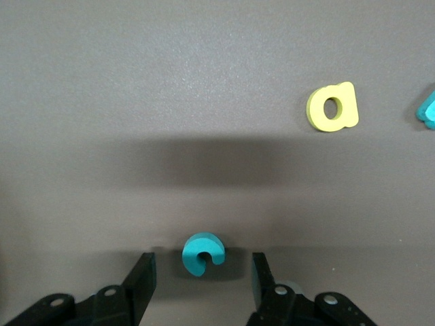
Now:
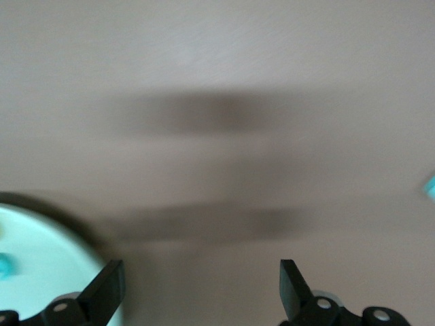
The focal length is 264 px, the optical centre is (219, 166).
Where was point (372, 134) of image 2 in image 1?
[340, 27]
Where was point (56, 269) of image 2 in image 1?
out of view
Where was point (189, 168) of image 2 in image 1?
[86, 76]
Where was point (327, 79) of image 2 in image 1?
out of view
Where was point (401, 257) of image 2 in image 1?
[397, 222]
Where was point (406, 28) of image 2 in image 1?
out of view
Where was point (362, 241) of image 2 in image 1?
[339, 195]
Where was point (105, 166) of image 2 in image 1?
out of view
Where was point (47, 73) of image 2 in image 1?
out of view
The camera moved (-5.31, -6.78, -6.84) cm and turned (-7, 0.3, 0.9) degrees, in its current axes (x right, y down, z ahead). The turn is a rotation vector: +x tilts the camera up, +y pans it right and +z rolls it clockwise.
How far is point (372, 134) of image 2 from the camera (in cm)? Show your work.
Same point in image 1: (340, 27)
Lens distortion: small
With the camera's turn undone = (340, 27) rotated by (7, -0.3, -0.9) degrees = (345, -19)
Disparity in y = -19 − 134 = -153 px
Pixels from centre = -19 − 166 = -185 px
Depth = (focal length × move down − pixels from centre × move ahead) / disparity = (264 × (-6.78) − (-185) × (-6.84)) / (-153) = (-1789.92 − 1265.4) / (-153) = -3055.32 / (-153) = 20.0 cm
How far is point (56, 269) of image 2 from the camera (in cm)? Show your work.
Same point in image 1: out of view, so can't triangulate
Estimated depth ≈ 22.6 cm
